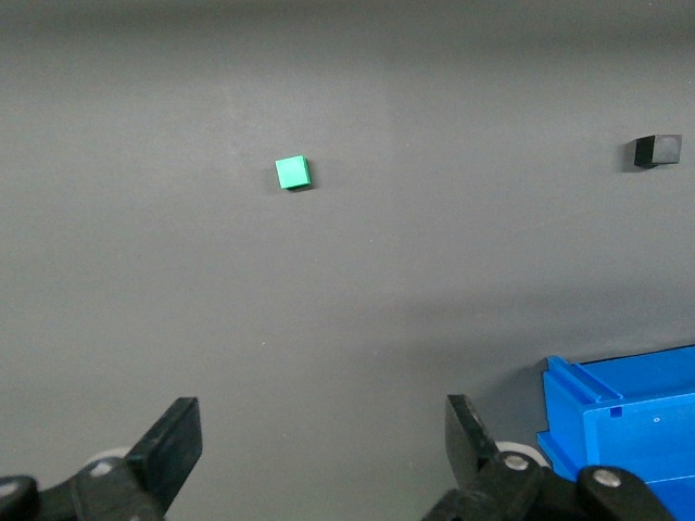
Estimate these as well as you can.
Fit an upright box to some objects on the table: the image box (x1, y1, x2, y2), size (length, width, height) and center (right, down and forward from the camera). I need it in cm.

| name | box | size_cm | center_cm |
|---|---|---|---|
| black cube | [634, 135, 682, 168] | [4.7, 3.8, 1.9] | [40.8, -14.3, 54.6] |

